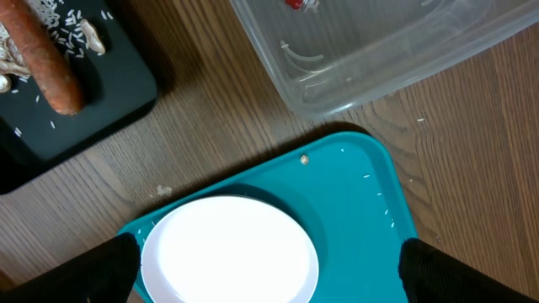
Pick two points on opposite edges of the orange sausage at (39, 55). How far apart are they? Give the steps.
True span ~ 2.3 cm
Edges: (27, 63), (54, 47)
Span in the image = sqrt((54 - 27)**2 + (63 - 47)**2) = 31 px
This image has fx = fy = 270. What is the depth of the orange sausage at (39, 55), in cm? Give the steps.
Distance from the camera = focal length * true span / span in the image = 270 * 2.3 / 31 = 20.0 cm
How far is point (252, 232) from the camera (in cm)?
29.0
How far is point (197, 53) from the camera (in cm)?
23.8
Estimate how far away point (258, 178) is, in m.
0.274
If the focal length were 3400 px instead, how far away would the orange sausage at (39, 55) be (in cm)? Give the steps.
Distance from the camera = focal length * true span / span in the image = 3400 * 2.3 / 31 = 252.3 cm
